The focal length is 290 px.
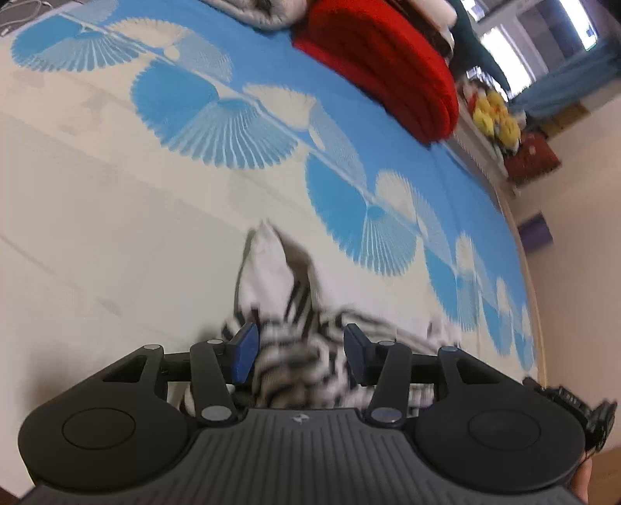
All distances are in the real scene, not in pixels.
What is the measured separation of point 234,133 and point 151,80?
153 mm

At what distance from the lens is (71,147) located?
0.22m

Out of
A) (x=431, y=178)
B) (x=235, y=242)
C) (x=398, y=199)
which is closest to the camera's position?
(x=235, y=242)

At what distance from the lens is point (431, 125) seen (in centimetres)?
76.5

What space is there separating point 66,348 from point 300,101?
523 millimetres

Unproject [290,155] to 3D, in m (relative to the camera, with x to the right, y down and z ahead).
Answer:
(-0.019, -0.154, 0.414)

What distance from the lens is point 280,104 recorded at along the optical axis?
0.44m

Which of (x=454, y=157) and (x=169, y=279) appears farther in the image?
(x=454, y=157)

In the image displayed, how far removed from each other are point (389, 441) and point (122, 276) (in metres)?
0.25

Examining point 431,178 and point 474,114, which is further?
point 474,114

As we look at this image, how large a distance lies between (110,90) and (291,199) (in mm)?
296

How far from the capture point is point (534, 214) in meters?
1.30

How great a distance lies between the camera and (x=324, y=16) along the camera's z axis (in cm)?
53.0

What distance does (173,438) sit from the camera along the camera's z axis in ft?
0.16

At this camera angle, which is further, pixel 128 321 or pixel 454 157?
pixel 454 157

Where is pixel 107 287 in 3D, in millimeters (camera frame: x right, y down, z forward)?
(-170, 25, 208)

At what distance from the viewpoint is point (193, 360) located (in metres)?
0.08

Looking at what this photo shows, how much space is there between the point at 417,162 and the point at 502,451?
82.1cm

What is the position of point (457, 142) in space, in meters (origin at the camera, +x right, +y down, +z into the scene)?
(0.784, -0.590, 1.224)

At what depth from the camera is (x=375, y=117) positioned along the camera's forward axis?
0.69 meters

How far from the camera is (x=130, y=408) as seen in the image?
54 mm

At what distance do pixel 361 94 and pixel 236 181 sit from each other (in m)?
0.59

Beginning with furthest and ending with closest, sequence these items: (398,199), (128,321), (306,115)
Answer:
(398,199) > (306,115) > (128,321)
